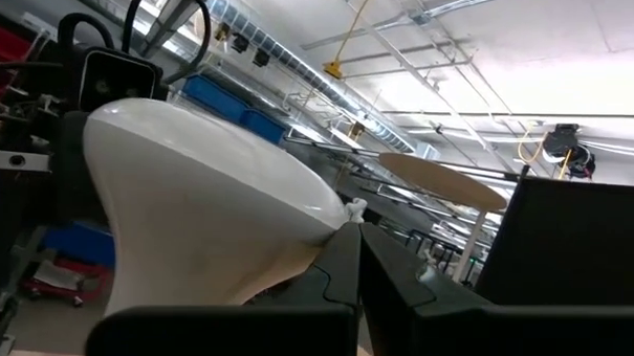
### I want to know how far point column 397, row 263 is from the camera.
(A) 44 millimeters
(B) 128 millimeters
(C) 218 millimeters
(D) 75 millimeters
D

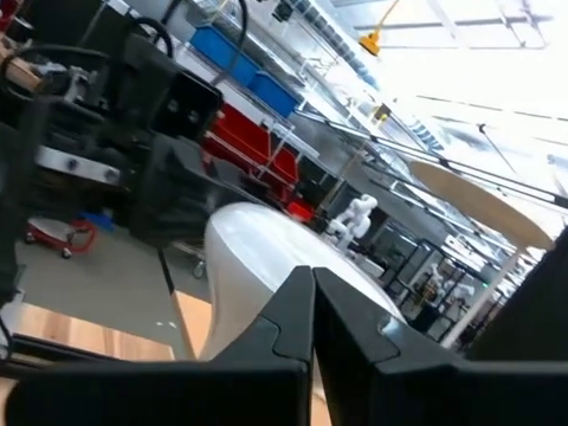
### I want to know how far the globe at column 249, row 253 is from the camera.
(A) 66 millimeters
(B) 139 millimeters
B

